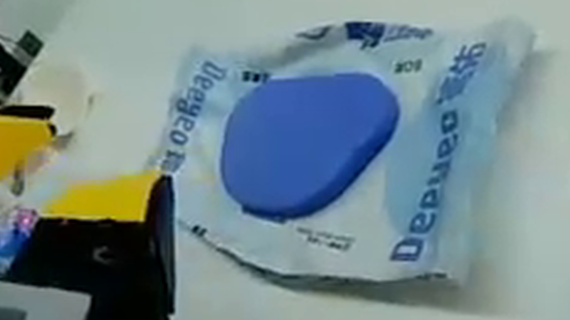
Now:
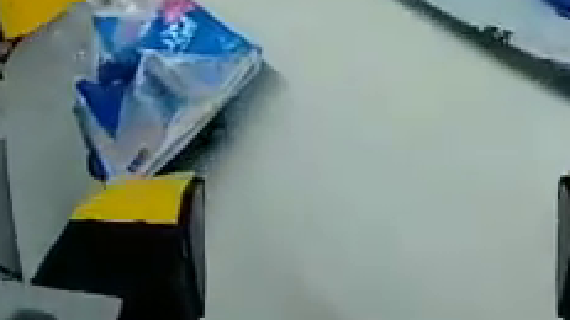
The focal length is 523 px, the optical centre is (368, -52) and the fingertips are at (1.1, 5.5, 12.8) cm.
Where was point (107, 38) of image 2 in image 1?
out of view
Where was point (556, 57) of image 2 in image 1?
[229, 248]
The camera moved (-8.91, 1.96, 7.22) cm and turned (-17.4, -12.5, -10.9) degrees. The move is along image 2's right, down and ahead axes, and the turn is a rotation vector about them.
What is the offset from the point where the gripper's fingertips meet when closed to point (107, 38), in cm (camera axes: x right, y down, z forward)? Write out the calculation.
In image 1: out of view, so can't triangulate
Depth by eye ≈ 28.8 cm
Right of the camera ≈ -16.0 cm
Down from the camera ≈ 5.5 cm
From the fingertips = (right, down, depth) - fingertips = (-16.0, 5.5, 28.8) - (1.1, 5.5, 12.8) = (-17.1, 0.0, 16.0) cm
Would the fingertips close on that exact spot? no
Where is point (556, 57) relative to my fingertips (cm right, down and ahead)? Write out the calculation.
In image 1: (229, 248)
Lens distortion: too large to triangulate
Depth by eye ≈ 15.3 cm
Right of the camera ≈ 5.8 cm
Down from the camera ≈ 3.4 cm
From the fingertips = (right, down, depth) - fingertips = (5.8, 3.4, 15.3) - (1.1, 5.5, 12.8) = (4.7, -2.1, 2.5) cm
Would the fingertips close on that exact spot? no
